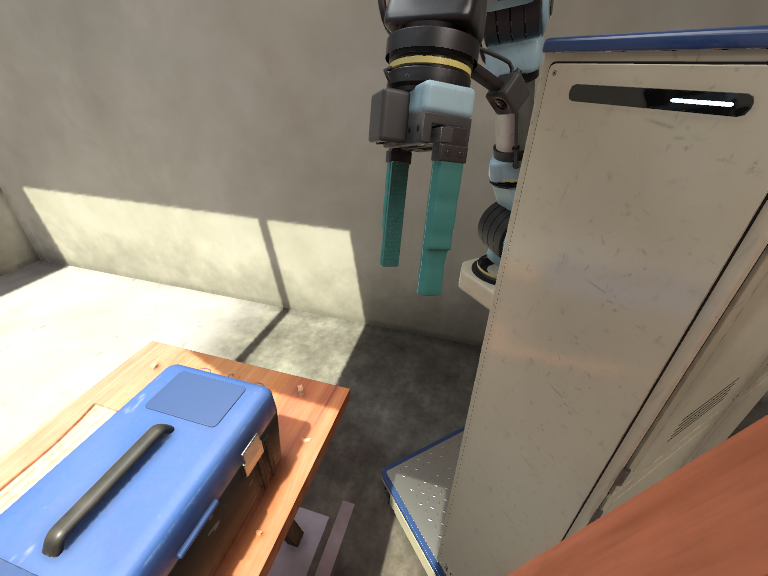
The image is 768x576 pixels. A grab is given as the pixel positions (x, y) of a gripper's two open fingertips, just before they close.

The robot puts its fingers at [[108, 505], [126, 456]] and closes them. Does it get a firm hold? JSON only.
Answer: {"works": false, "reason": "slips"}

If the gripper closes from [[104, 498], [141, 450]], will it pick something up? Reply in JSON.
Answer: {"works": false, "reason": "too_narrow"}

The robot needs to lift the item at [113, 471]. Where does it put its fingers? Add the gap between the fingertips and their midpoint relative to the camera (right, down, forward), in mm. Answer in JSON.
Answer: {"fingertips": [[97, 472], [138, 486]], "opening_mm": 64, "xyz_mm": [-332, 240, 446]}

